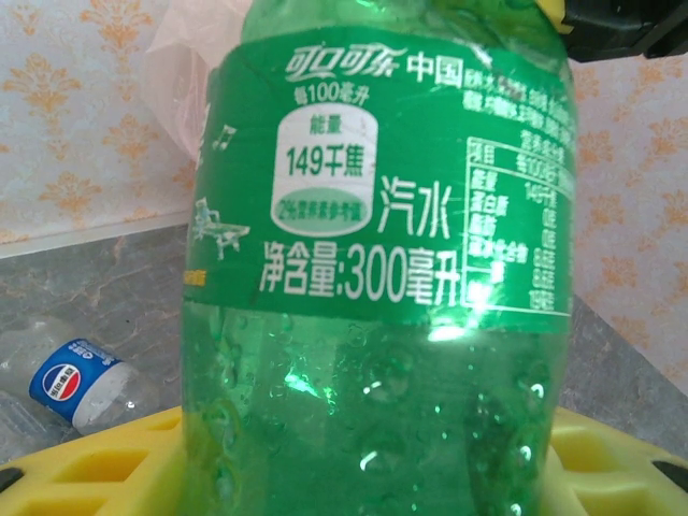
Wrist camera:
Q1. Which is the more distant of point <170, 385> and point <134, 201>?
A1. point <134, 201>

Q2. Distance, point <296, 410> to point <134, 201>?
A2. approximately 53.9 cm

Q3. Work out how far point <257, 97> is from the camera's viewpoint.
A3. approximately 6.1 cm

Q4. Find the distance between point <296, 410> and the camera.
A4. approximately 5.5 cm

